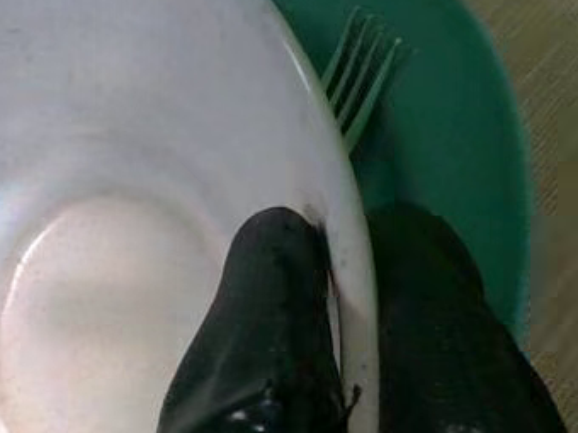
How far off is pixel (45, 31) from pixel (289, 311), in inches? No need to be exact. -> 4 in
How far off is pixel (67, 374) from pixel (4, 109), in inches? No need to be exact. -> 2 in
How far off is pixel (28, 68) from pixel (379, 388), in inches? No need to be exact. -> 4 in
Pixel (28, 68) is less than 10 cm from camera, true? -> No
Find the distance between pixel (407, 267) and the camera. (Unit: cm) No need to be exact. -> The depth is 7 cm.
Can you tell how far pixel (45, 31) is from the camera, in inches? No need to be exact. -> 5 in from the camera.
